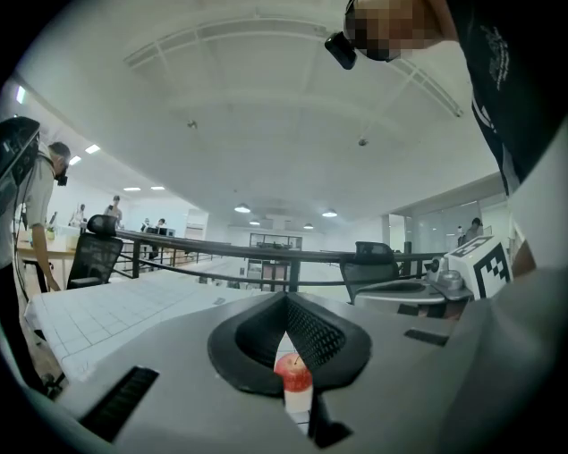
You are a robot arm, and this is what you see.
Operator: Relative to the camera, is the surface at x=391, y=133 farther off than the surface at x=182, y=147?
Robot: nope
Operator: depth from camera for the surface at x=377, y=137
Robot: 2.37 m
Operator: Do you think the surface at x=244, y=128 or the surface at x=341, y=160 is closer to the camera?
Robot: the surface at x=244, y=128
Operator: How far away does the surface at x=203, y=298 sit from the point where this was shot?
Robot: 0.57 m
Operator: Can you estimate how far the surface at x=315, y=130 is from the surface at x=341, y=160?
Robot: 1.23 m
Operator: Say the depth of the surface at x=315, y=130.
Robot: 2.59 m
